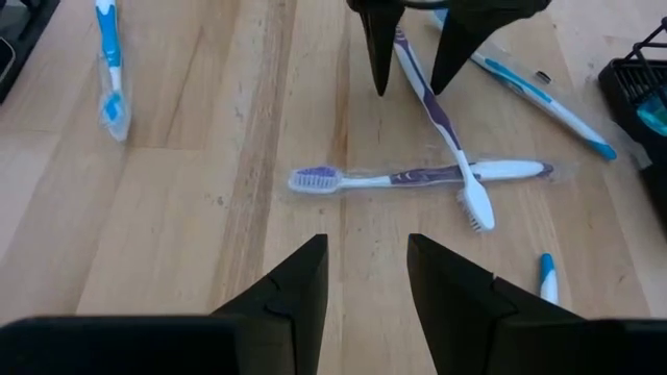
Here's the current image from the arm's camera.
**Question:** If a hand at the photo's centre reaches for the purple toothbrush located at (438, 119), does it go left or right?
**Answer:** right

**Question:** Someone told to hand over the right one of the purple toothbrush located at (438, 119) and the blue toothbrush located at (109, 63), as seen in this photo, gives the purple toothbrush located at (438, 119). Was that wrong?
**Answer:** no

